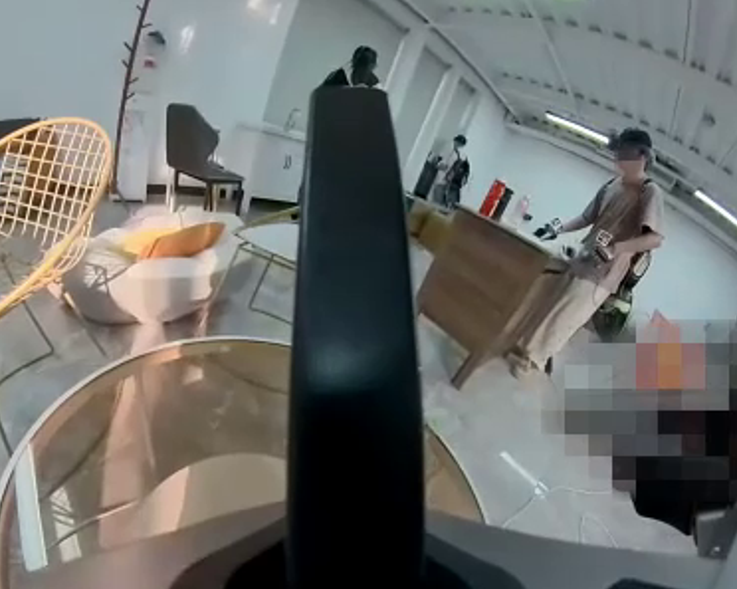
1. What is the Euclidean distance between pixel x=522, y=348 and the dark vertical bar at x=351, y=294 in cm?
approx. 223.3 cm
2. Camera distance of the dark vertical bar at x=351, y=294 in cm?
approx. 7.9 cm
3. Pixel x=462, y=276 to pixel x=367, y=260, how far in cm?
approx. 135.6 cm
